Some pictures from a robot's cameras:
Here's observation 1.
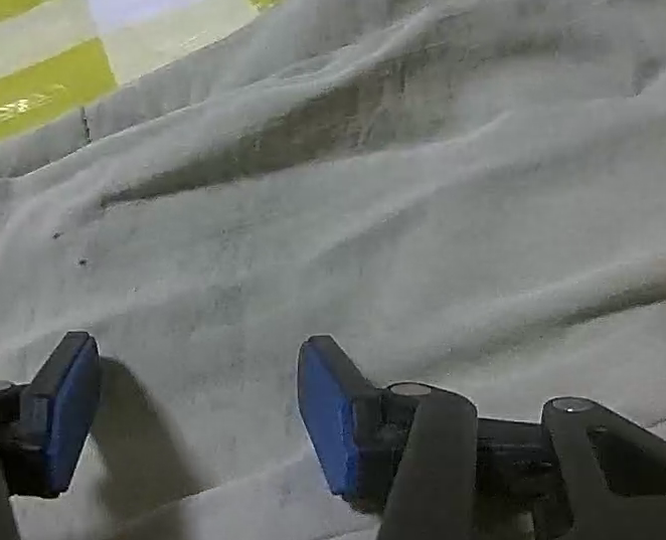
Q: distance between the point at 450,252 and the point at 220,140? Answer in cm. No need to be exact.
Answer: 6
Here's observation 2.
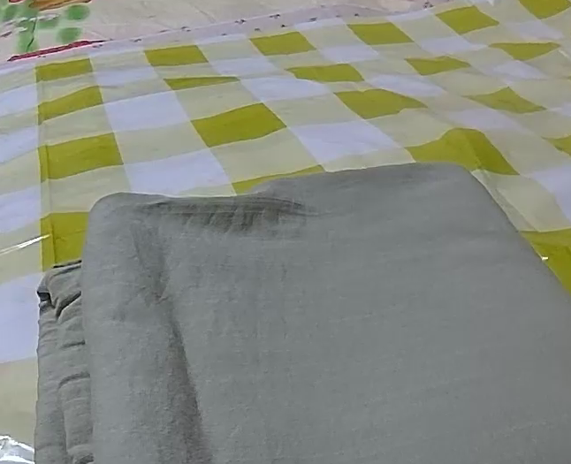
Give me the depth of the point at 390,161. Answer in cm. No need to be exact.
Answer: 38
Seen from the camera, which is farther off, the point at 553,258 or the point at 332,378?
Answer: point at 553,258
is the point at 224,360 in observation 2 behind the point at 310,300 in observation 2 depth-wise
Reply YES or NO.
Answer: NO.
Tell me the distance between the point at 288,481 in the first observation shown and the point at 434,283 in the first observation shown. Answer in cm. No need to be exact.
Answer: 5
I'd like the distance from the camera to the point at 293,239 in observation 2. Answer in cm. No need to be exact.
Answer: 28
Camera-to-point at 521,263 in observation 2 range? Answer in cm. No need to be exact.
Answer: 26
